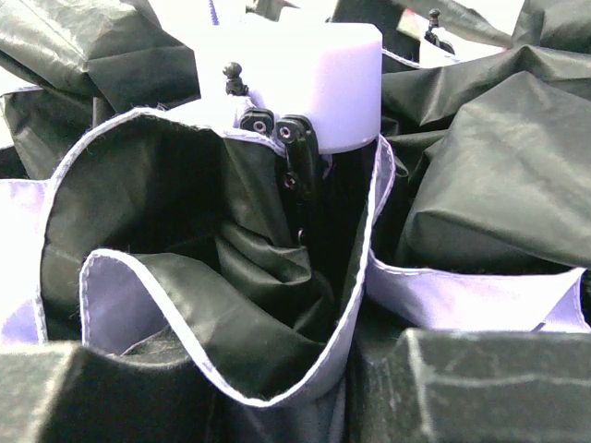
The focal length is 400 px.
What's the camera-distance offset of the ribs @ (298, 158) beyond the lilac handle @ (472, 297)? Report lengths in m. Digits only.
Answer:
0.022
In three-dimensional space, how far apart are the ribs @ (298, 158) and the lilac handle @ (472, 297)? Report lengths in m. Digits only.
Answer:
0.049
Report the depth value at point (255, 86). Report lengths in m. Digits only.
Answer:
0.097
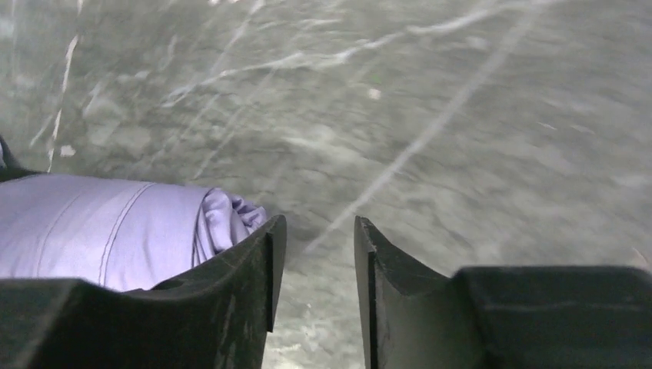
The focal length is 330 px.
What's the camera-distance offset of point (240, 82) beyond the rolled fabric @ (115, 227)? Report lengths in m. Digits only.
Answer:
0.024
In three-dimensional space, how far apart are point (240, 82) and the rolled fabric @ (115, 227)? Report lengths in m. Digits only.
Answer:
0.092
Report the depth value at point (74, 263). Report lengths in m. Digits only.
Answer:
0.146
